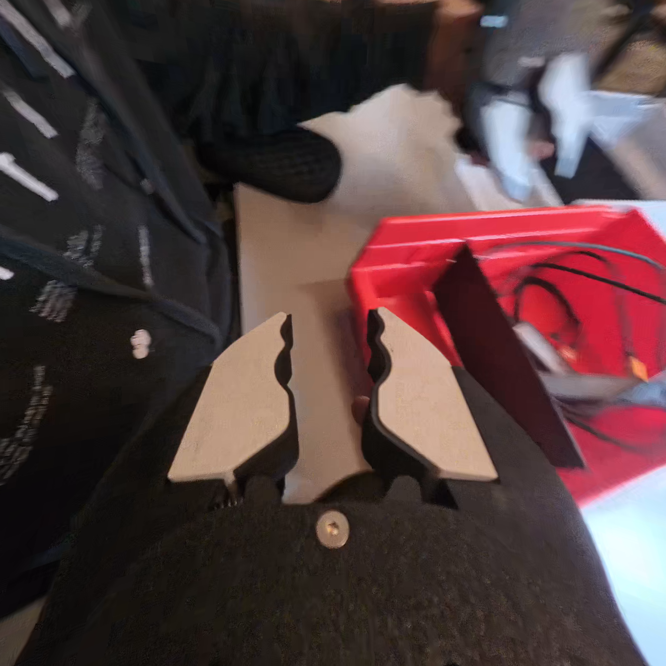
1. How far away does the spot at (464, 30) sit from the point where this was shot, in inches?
9.1in
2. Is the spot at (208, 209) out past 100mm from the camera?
yes
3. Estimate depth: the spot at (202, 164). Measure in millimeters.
350mm
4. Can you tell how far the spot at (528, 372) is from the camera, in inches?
8.2in
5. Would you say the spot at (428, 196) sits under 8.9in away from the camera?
no
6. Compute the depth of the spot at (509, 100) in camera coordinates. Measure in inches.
9.0in
